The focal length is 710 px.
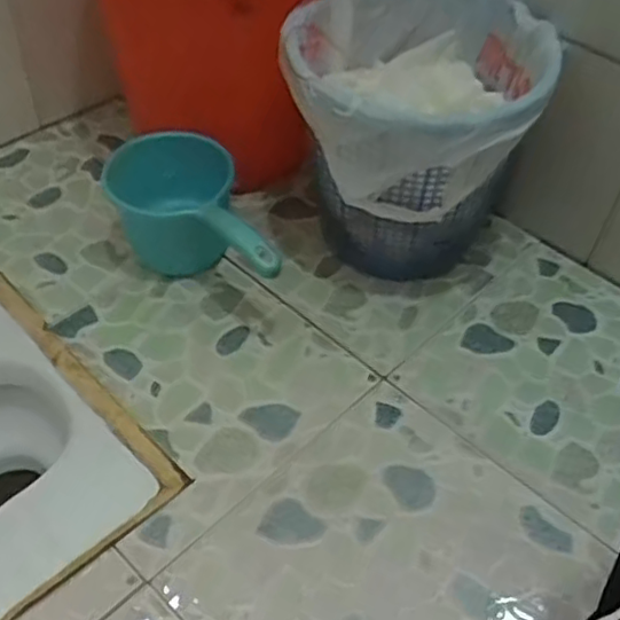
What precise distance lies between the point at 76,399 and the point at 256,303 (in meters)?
0.218

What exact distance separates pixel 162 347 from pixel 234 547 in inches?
9.43

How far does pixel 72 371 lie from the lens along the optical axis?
0.744 metres

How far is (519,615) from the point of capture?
57.4cm

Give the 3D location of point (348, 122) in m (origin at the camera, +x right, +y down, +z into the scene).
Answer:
(0.036, -0.172, 0.656)

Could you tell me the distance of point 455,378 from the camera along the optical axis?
732mm

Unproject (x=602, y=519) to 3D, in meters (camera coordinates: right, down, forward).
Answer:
(0.267, 0.192, 0.635)

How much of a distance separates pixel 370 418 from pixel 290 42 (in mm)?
375

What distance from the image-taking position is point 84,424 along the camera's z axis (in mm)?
714

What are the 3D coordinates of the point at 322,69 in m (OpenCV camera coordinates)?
(0.015, -0.274, 0.819)

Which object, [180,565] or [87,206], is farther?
[87,206]

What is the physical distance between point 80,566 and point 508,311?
51.4cm

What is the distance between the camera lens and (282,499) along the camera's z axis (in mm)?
643

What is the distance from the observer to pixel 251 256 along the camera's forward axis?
0.698 metres

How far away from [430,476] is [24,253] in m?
0.534

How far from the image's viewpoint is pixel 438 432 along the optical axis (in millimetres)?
693

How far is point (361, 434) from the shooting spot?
690 mm

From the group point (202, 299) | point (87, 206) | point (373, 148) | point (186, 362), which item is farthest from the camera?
point (87, 206)

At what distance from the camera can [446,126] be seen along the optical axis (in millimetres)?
615

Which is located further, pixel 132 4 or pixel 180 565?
pixel 132 4

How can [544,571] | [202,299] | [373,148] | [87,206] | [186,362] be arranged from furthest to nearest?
[87,206] → [202,299] → [186,362] → [373,148] → [544,571]

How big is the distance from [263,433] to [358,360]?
0.133 metres

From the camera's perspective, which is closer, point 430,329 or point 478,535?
point 478,535
